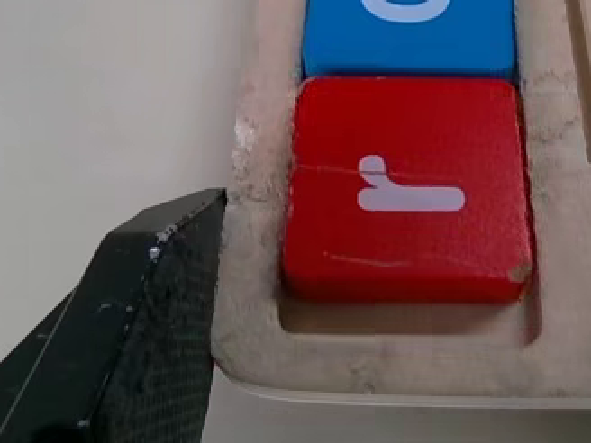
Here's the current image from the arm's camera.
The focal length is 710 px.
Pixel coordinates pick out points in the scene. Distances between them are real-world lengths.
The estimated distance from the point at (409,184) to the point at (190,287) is 3.2 cm.
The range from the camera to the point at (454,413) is 9.7 cm.
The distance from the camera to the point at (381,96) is 10.2 cm.
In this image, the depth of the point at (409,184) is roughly 9.6 cm.
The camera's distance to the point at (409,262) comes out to 9.1 cm.
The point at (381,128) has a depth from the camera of 10.0 cm.
